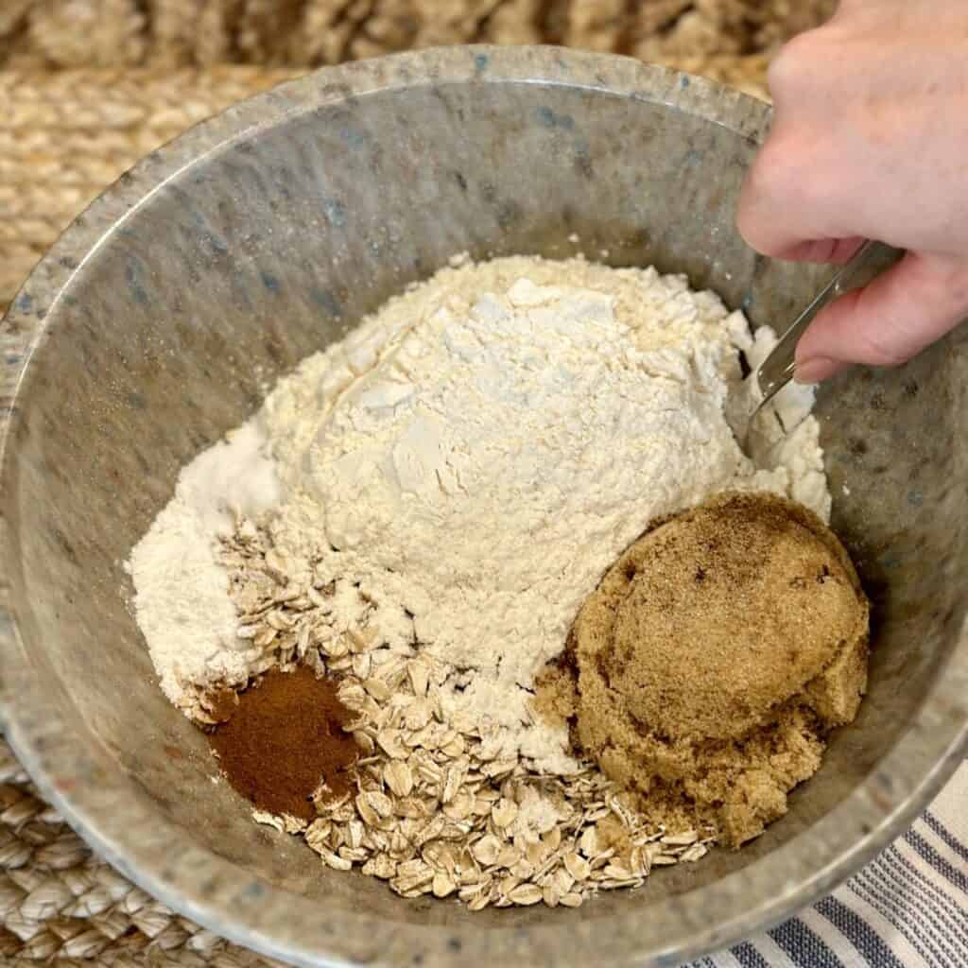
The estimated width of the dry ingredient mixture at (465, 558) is 16.0 cm.
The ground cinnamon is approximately 3.5 cm in width.
